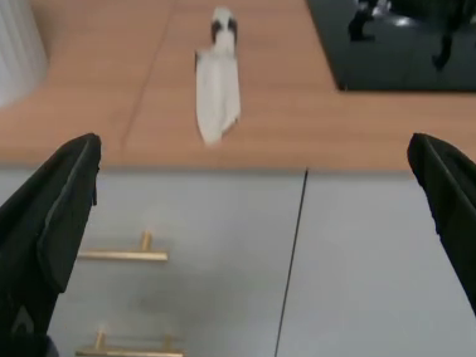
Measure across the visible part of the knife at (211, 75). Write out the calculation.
True size ~ 4.2 cm
Opposite edges: (196, 76), (239, 75)
Size in pixels = sqrt((239 - 196)**2 + (76 - 75)**2) = 43 px
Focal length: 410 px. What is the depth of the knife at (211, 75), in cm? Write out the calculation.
Distance from the camera = focal length * true size / size in pixels = 410 * 4.2 / 43 = 40.0 cm
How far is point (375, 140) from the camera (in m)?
0.351
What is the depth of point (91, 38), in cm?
49.7
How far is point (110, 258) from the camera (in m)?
0.424
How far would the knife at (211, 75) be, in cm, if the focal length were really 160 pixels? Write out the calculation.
Distance from the camera = focal length * true size / size in pixels = 160 * 4.2 / 43 = 15.6 cm
